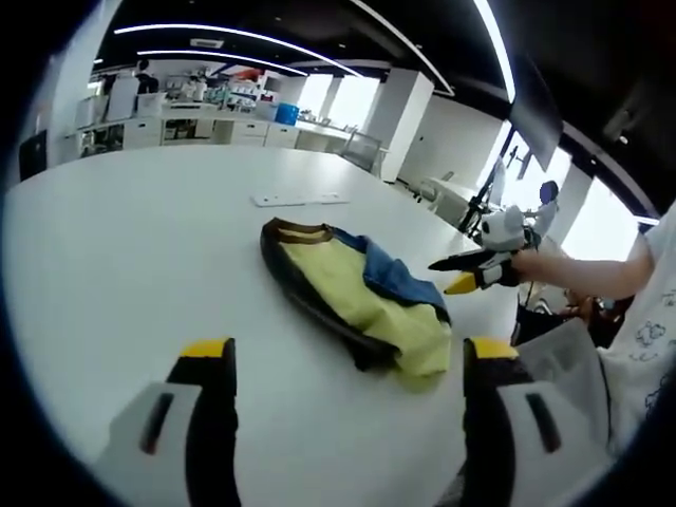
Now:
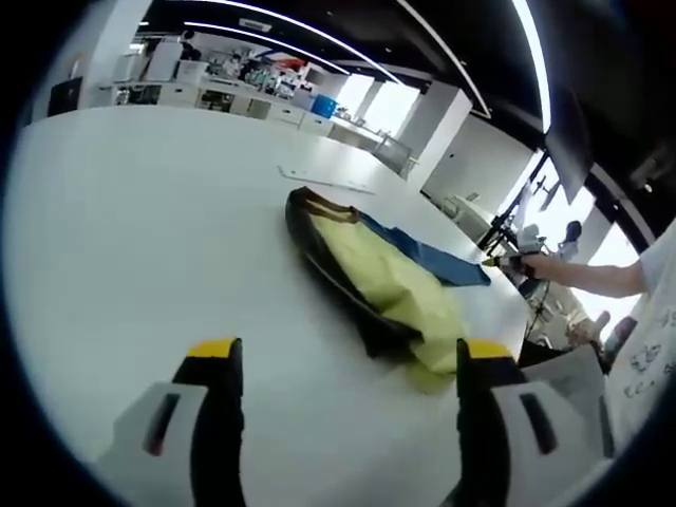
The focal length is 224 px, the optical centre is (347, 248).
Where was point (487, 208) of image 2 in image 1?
[464, 184]
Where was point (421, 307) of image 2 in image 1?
[397, 324]
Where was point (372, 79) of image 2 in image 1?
[331, 76]
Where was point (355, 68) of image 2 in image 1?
[312, 68]
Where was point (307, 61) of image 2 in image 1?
[264, 70]
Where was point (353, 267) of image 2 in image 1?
[331, 293]
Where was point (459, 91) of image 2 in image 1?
[419, 74]
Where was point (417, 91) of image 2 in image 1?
[377, 80]
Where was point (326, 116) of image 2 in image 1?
[291, 123]
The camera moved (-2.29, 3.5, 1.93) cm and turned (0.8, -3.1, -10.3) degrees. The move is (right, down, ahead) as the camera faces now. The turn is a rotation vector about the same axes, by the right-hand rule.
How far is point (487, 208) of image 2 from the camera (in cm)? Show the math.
Same point in image 1: (464, 184)
Lens distortion: too large to triangulate
Depth by eye ≈ 425.0 cm
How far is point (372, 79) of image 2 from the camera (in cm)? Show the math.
Same point in image 1: (331, 76)
Lens distortion: too large to triangulate
Depth by eye ≈ 552.1 cm
